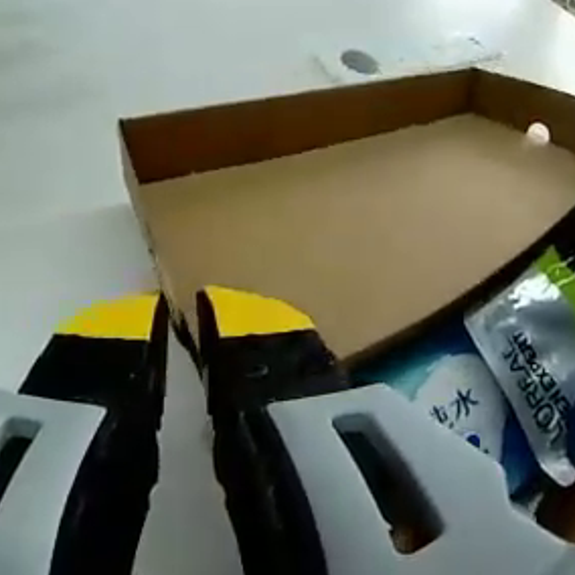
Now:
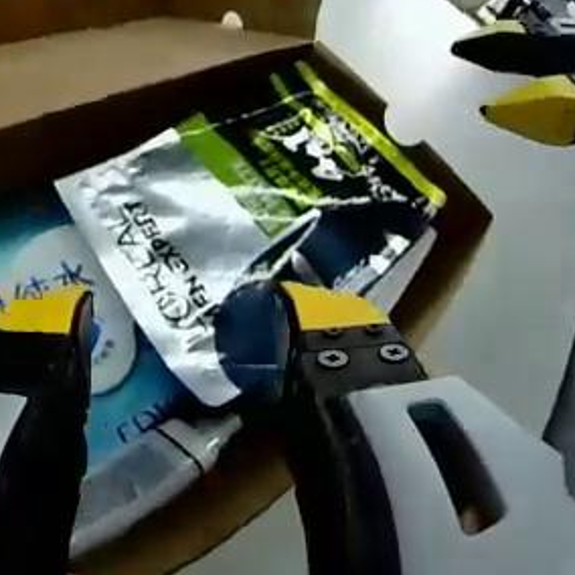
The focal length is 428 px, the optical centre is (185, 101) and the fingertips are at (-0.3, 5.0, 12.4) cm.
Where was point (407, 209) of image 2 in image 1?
out of view
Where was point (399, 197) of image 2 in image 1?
out of view
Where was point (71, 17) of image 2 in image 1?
[392, 118]
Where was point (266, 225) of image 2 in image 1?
out of view
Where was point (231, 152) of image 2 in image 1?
out of view
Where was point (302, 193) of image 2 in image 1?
out of view
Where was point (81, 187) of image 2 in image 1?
[484, 323]
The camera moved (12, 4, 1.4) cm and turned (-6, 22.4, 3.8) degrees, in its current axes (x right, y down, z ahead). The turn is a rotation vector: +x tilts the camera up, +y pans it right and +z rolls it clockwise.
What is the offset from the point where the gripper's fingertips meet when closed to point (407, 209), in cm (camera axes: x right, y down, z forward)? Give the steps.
Same point in image 1: out of view, so can't triangulate
Depth ≈ 18.6 cm
Right of the camera ≈ 11.0 cm
Down from the camera ≈ 5.3 cm
From the fingertips = (right, down, depth) − fingertips = (11.0, 5.3, 18.6) − (-0.3, 5.0, 12.4) = (11.3, 0.3, 6.2) cm
Between the fingers? no
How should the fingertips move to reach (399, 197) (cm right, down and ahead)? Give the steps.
Same point in image 1: out of view, so can't triangulate
Depth ≈ 19.0 cm
Right of the camera ≈ 10.6 cm
Down from the camera ≈ 4.8 cm
From the fingertips = (right, down, depth) − fingertips = (10.6, 4.8, 19.0) − (-0.3, 5.0, 12.4) = (10.9, -0.2, 6.6) cm
Between the fingers? no
